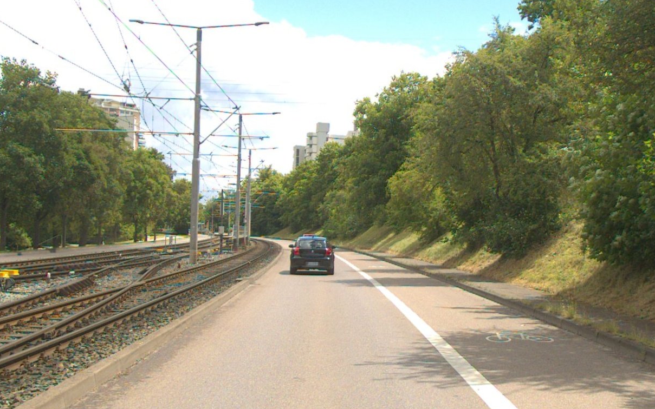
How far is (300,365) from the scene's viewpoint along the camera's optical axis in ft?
34.2

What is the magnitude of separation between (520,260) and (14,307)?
17.5 metres

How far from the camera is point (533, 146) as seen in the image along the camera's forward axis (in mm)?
29840

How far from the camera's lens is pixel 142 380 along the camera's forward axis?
9.23 m

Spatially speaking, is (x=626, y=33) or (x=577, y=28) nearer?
(x=577, y=28)

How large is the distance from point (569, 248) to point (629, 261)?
25.8 ft

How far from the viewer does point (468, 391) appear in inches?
343

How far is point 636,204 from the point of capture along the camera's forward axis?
1771 centimetres

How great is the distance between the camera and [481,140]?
29.4 meters

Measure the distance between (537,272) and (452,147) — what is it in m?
6.29

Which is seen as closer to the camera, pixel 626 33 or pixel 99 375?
pixel 99 375

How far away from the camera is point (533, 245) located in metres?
29.0

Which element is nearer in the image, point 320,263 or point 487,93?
point 487,93

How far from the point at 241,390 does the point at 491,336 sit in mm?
5928

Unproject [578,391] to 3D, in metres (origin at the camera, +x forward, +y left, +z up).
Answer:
(8.64, -2.52, -1.80)

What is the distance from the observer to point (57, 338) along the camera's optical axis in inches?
491

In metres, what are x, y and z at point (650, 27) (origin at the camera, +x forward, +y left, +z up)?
(14.20, -5.28, 2.76)

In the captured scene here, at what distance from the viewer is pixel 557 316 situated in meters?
15.4

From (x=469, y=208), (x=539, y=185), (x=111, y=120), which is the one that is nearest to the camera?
(x=539, y=185)

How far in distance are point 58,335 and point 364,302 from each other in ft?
28.4

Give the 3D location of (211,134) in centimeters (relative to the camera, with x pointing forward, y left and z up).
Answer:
(4171, 548, 313)

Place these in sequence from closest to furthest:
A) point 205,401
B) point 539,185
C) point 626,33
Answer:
point 205,401, point 626,33, point 539,185

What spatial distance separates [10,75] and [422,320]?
41693 mm
